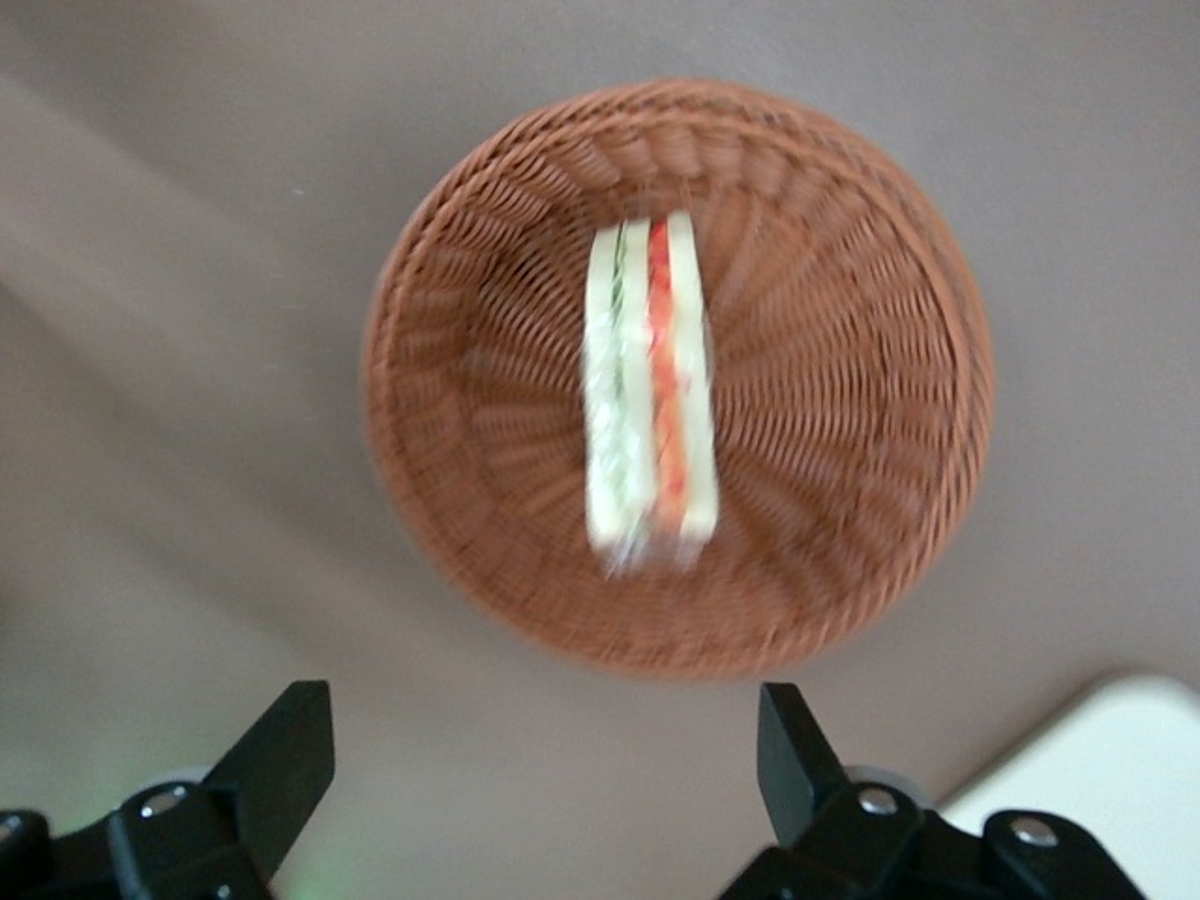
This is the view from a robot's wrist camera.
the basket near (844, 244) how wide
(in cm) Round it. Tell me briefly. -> 29 centimeters or so.
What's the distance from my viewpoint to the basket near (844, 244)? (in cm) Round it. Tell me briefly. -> Roughly 33 centimeters.
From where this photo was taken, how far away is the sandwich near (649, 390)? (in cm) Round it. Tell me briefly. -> Close to 29 centimeters.
